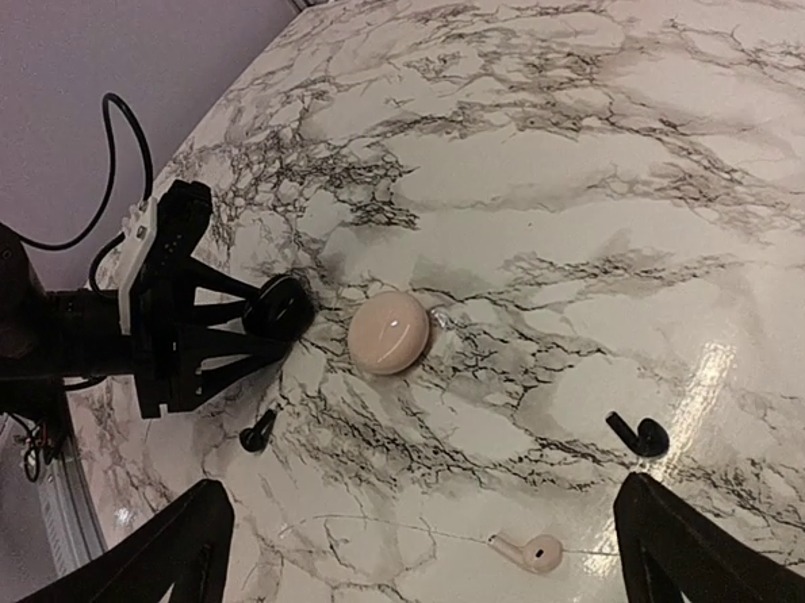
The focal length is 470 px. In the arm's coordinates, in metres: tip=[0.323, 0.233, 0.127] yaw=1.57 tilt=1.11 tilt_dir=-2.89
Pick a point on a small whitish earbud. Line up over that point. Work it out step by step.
Small whitish earbud: pixel (539, 556)
Spot straight below the gripper: (546, 525)
Gap right in the picture ≈ -0.004 m
Gap up in the picture ≈ -0.014 m
Picture right, in the arm's axes = (cos(yaw), sin(yaw)) = (cos(1.57), sin(1.57)) = (0.001, 1.000)
Picture up, in the arm's axes = (-sin(yaw), cos(yaw)) = (-1.000, 0.001)
Move = gap right · picture right + gap up · picture up = -0.004 · (0.001, 1.000) + (-0.014) · (-1.000, 0.001) = (0.014, -0.004) m
New position = tip + move = (0.323, 0.233) + (0.014, -0.004) = (0.337, 0.229) m
Length of the move = √(0.014² + (-0.004)²) = 0.015 m
Lined up already (within 0.02 m)? 0.015 < 0.02, so yes
